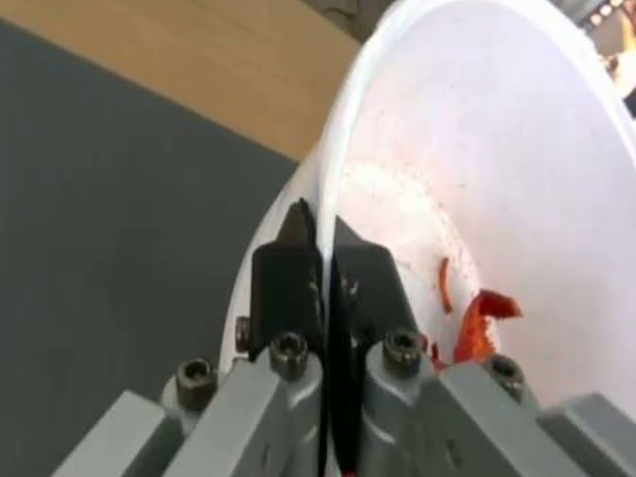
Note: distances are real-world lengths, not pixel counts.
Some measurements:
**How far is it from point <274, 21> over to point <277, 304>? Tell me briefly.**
~0.548m

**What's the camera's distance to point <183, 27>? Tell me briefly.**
Approximately 0.479m.

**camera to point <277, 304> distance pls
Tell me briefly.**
0.105m from the camera.

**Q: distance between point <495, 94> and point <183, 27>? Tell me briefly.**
That's roughly 0.363m.

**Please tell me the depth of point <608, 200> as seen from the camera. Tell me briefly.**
About 0.232m from the camera.

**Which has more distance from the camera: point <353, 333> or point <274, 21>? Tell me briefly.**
It would be point <274, 21>.

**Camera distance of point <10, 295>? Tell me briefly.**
Estimated at 0.277m.

